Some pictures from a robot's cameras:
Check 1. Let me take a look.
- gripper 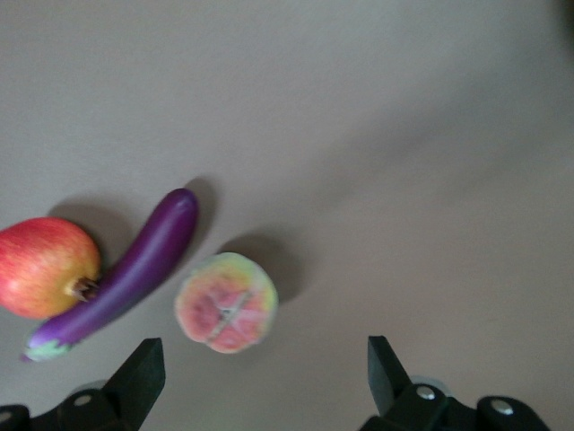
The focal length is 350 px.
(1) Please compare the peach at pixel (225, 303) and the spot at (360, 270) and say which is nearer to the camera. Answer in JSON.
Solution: {"value": "peach at pixel (225, 303)"}
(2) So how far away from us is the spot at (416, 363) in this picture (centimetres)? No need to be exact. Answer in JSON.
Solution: {"value_cm": 34}
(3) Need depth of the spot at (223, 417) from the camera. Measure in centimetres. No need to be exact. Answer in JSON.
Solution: {"value_cm": 36}
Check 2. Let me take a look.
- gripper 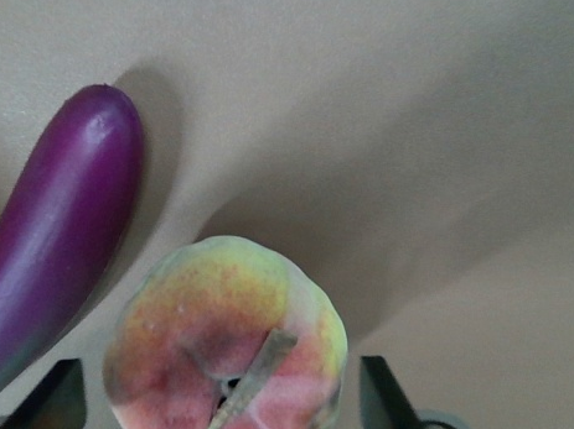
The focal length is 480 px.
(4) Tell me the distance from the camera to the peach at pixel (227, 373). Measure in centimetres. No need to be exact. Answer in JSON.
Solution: {"value_cm": 13}
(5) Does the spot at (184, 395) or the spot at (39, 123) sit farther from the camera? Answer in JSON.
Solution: {"value": "spot at (39, 123)"}
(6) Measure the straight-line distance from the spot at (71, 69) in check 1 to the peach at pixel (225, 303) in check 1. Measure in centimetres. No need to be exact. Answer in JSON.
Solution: {"value_cm": 21}
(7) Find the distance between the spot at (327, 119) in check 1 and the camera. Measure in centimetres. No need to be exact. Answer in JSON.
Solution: {"value_cm": 27}
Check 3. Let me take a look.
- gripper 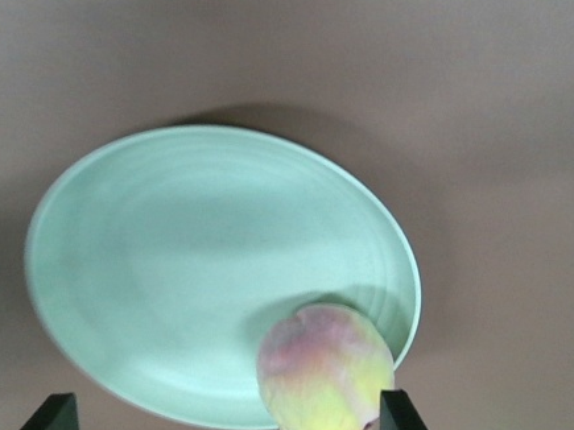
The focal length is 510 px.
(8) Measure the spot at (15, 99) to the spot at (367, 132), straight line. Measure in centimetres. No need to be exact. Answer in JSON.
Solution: {"value_cm": 19}
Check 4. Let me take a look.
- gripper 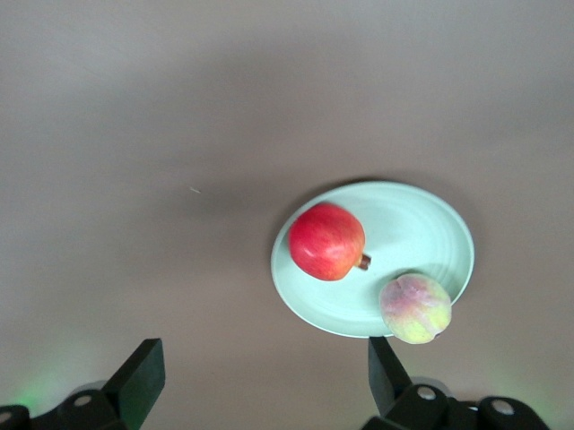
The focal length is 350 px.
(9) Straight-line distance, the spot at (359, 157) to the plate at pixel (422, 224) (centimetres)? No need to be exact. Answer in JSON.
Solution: {"value_cm": 10}
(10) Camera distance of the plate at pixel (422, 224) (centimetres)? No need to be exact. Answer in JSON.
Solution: {"value_cm": 38}
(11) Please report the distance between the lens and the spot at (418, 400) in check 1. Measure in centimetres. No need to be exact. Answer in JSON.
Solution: {"value_cm": 10}
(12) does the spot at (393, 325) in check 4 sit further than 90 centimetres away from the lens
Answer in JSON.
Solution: {"value": false}
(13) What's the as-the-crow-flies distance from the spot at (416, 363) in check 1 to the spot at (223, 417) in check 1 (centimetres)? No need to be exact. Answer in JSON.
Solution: {"value_cm": 21}
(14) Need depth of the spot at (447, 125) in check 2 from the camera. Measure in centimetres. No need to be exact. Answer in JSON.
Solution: {"value_cm": 17}
